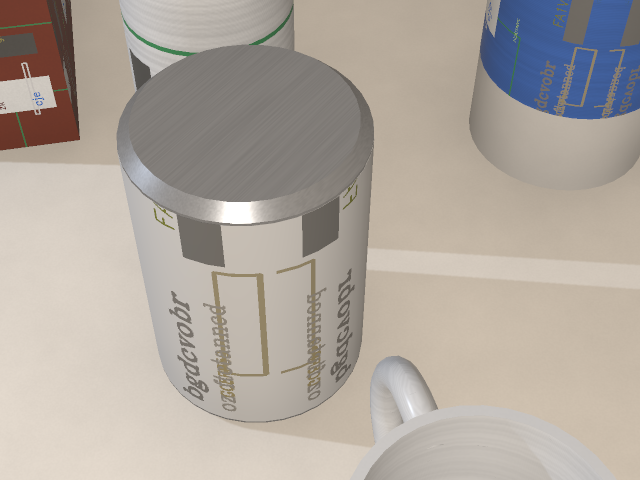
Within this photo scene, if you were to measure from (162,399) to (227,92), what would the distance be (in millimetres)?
119

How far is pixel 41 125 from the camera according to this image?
42.9 cm

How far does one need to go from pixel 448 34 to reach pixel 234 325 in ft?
0.795

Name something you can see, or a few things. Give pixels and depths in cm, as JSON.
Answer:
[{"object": "can", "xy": [251, 226], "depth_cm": 26.8}]

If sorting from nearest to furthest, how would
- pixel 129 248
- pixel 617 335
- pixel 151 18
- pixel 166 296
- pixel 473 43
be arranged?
1. pixel 166 296
2. pixel 151 18
3. pixel 617 335
4. pixel 129 248
5. pixel 473 43

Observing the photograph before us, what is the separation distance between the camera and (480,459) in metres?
0.269

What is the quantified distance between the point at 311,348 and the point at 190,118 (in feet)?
0.273

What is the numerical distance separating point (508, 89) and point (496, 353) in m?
0.106

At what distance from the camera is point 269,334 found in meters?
0.306

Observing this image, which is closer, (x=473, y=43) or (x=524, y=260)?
(x=524, y=260)

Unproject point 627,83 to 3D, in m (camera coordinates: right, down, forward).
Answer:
(0.116, -0.059, 0.380)

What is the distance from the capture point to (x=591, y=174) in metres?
0.415

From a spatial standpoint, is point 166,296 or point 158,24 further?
point 158,24

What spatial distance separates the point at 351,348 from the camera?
1.128 feet

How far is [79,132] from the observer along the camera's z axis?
1.450ft

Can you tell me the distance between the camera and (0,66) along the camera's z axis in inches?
15.83

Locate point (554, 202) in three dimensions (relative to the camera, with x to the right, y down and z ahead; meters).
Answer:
(0.097, -0.015, 0.417)

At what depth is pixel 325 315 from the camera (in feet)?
1.021
